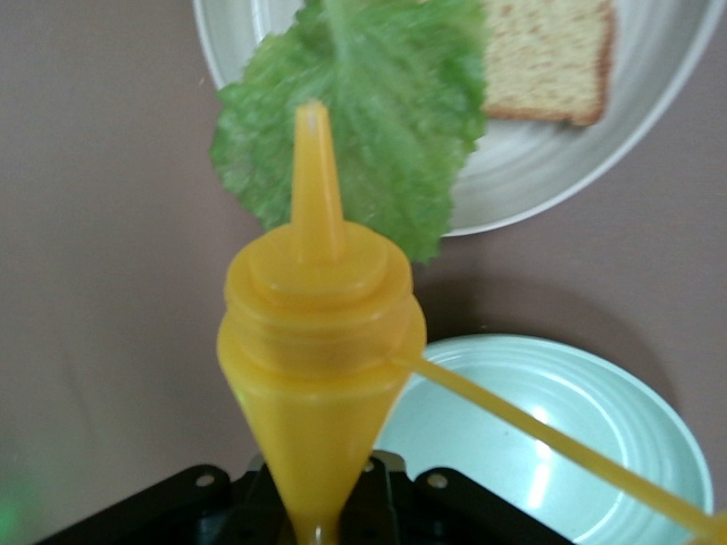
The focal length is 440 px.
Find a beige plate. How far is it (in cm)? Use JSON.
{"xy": [590, 158], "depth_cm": 17.6}
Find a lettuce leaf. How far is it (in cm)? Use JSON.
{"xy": [361, 105], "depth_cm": 16.8}
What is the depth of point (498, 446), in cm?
25.0
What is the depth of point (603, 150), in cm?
17.3
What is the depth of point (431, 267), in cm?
22.8
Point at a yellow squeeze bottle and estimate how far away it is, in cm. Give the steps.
Pixel: (318, 352)
Edge pixels: (225, 287), (391, 361)
Size in the image = sqrt((391 - 225)^2 + (361 - 287)^2) = 182 px
Physical size: about 4.0 cm
Depth = focal length * physical size / size in the image = 440 * 4.0 / 182 = 9.7 cm
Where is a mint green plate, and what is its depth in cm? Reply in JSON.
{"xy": [596, 414], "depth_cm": 22.7}
